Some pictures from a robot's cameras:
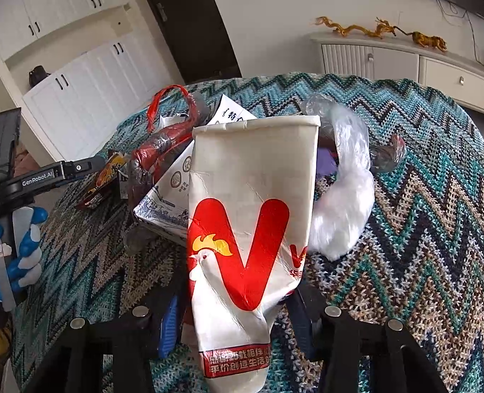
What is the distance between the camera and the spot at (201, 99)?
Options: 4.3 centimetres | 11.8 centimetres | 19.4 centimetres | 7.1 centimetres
19.4 centimetres
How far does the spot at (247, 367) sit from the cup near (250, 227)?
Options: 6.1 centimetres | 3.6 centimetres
6.1 centimetres
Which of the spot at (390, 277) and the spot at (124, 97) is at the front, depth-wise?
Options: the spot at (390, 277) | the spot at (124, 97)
the spot at (390, 277)
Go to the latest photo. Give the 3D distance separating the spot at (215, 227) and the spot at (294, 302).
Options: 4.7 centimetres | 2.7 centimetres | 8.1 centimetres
4.7 centimetres
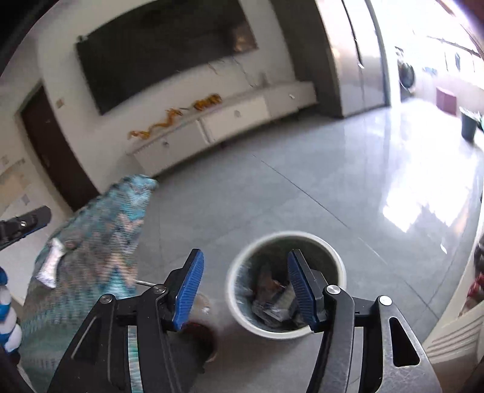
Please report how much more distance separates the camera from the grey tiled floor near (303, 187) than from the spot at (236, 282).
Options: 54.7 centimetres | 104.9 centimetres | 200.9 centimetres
54.7 centimetres
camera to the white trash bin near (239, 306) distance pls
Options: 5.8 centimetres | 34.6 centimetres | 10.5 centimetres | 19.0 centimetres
34.6 centimetres
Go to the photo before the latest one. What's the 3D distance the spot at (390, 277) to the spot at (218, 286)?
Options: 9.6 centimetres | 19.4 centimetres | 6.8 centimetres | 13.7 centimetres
9.6 centimetres
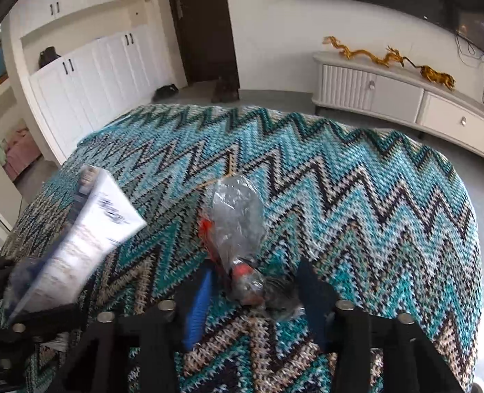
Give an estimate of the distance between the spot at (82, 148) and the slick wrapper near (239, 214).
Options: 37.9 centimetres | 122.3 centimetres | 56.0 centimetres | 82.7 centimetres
37.9 centimetres
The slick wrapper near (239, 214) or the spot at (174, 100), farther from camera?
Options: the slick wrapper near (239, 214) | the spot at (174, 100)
the spot at (174, 100)
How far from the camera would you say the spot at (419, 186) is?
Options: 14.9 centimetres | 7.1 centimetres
14.9 centimetres
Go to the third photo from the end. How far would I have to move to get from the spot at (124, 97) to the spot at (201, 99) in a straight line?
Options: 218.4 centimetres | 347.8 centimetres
218.4 centimetres
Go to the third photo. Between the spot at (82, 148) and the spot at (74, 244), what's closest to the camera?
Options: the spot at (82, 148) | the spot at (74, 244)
the spot at (74, 244)
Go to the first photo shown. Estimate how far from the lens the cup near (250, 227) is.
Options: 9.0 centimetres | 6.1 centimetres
9.0 centimetres
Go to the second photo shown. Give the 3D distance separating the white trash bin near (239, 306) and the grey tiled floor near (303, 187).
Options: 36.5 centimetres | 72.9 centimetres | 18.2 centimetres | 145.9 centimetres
72.9 centimetres
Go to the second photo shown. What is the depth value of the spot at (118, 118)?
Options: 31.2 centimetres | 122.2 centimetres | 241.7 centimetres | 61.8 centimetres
122.2 centimetres
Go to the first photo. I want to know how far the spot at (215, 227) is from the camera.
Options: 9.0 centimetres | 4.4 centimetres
9.0 centimetres
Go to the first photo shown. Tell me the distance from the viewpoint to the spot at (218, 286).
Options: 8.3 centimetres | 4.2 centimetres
8.3 centimetres
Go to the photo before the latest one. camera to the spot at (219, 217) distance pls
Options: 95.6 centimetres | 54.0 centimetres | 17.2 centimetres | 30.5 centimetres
95.6 centimetres
